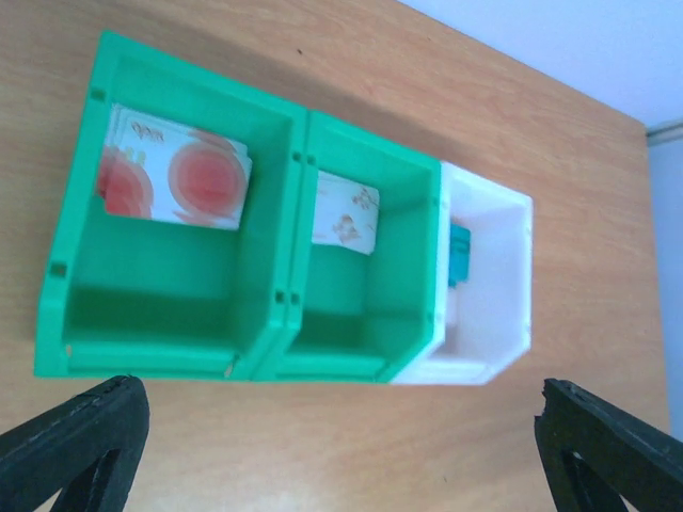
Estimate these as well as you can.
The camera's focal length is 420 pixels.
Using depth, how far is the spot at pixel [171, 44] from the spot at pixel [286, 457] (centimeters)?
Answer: 32.5
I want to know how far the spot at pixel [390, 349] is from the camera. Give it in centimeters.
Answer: 33.3
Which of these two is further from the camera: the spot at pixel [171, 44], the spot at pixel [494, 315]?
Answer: spot at pixel [494, 315]
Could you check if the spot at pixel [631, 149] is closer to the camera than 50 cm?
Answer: No.
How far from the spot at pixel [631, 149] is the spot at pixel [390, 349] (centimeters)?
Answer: 63.8
